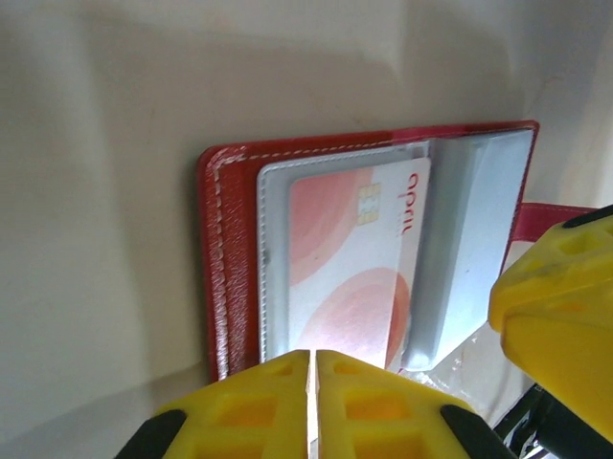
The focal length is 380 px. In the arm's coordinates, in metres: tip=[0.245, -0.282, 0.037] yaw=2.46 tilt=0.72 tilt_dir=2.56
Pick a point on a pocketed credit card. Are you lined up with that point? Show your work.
Pocketed credit card: pixel (354, 269)
Going straight down, the gripper lands at: (293, 352)
Gap right in the image ≈ 0.022 m
Gap up in the image ≈ 0.017 m
Image right, in the arm's axes = (cos(yaw), sin(yaw)) = (cos(2.46), sin(2.46)) = (-0.777, 0.630)
Image up, in the arm's axes = (-sin(yaw), cos(yaw)) = (-0.630, -0.777)
Move = gap right × image right + gap up × image up = 0.022 × (-0.777, 0.630) + 0.017 × (-0.630, -0.777) = (-0.028, 0.001) m
Target = tip + move = (0.245, -0.282) + (-0.028, 0.001) = (0.217, -0.281) m
Distance to move = √((-0.028)² + 0.001²) = 0.028 m
Lined up (within 0.02 m)? 0.028 ≥ 0.02, so no
